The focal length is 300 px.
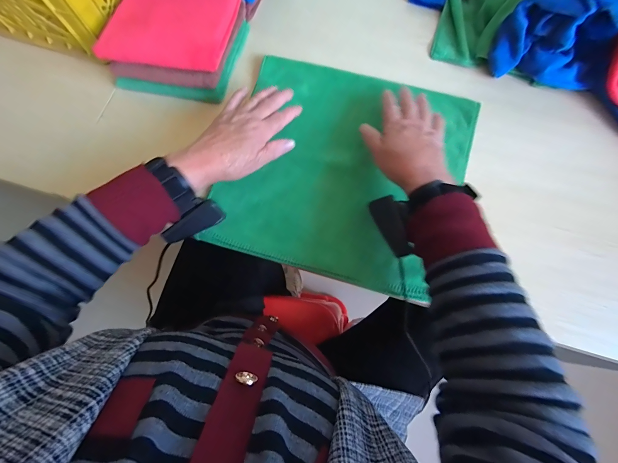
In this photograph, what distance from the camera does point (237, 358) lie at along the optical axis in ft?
0.79

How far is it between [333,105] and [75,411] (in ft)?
1.45

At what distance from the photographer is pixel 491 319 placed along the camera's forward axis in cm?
23.0

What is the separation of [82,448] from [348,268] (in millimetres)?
285

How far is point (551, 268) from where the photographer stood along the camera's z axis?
1.353ft

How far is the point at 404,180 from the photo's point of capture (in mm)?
329

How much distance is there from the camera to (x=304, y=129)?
17.32 inches

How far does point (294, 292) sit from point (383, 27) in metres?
0.67

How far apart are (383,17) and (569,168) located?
15.58 inches

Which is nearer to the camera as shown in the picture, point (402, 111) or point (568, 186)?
point (402, 111)

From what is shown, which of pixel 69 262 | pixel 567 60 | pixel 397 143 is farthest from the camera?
pixel 567 60

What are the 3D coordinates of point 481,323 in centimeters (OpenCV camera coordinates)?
(13.5, 7.2, 23.3)

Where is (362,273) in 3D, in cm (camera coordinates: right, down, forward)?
(6.8, 5.3, 37.6)

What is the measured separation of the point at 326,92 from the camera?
1.504ft

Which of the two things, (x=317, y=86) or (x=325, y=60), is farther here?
(x=325, y=60)

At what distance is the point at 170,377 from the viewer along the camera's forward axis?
20.3 centimetres

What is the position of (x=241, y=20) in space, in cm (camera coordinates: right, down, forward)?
(-10.7, -33.5, 47.4)

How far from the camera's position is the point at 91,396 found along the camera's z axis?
0.18 m

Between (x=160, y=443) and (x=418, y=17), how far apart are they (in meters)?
0.68

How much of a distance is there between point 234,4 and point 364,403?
0.54 meters

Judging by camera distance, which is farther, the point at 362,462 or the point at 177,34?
the point at 177,34

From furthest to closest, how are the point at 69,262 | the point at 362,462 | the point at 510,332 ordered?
the point at 69,262
the point at 510,332
the point at 362,462

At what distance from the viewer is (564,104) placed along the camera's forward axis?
0.46m
